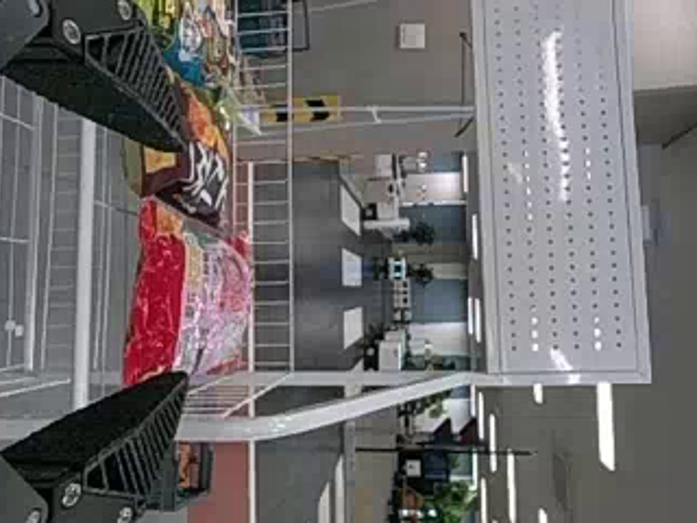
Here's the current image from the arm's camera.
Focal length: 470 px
Find the perforated panel and give the pixel. Write "None" for anything that's not in the picture.
(582, 249)

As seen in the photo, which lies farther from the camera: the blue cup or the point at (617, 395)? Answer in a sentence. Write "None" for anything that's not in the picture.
None

